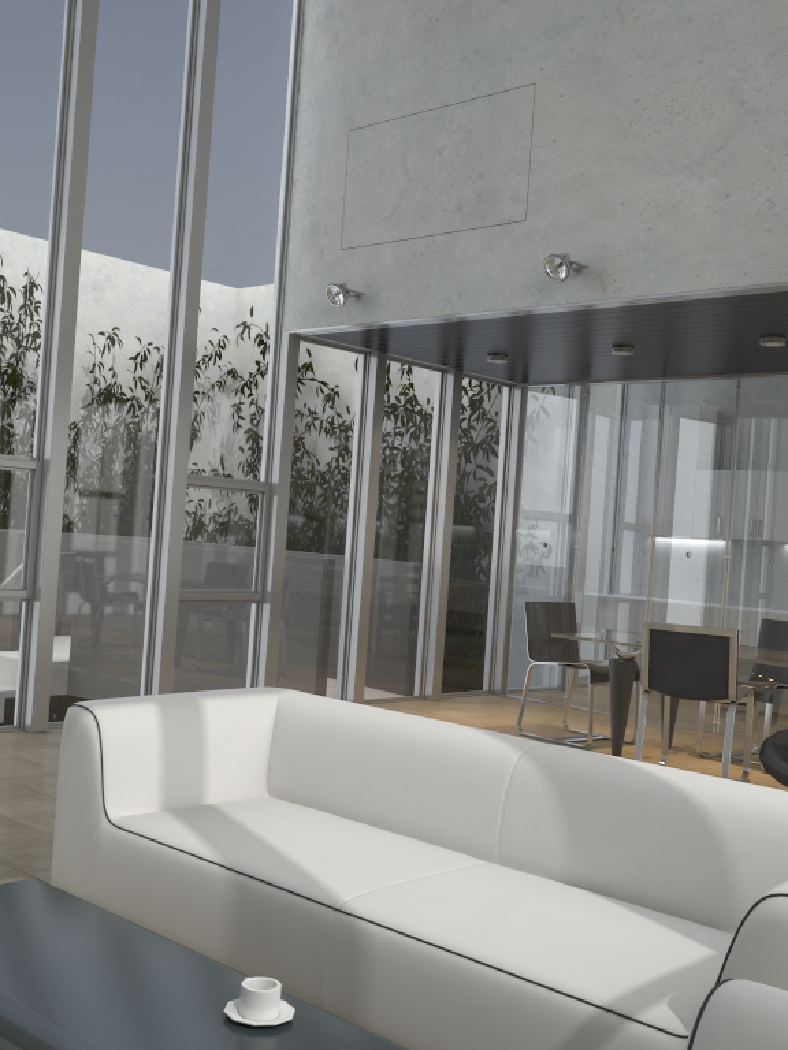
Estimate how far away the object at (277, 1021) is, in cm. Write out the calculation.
Edge pixels: (223, 1012), (294, 1014)
Actual size: about 13.3 cm
Apparent size = sqrt((294 - 223)^2 + (1014 - 1012)^2) = 71 px
Focal length: about 1210 px
Depth = focal length * actual size / apparent size = 1210 * 13.3 / 71 = 226.7 cm
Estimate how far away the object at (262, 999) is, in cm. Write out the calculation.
Edge pixels: (260, 976), (260, 1022)
Actual size: about 8.7 cm
Apparent size = 1022 - 976 = 46 px
Depth = focal length * actual size / apparent size = 1210 * 8.7 / 46 = 228.8 cm
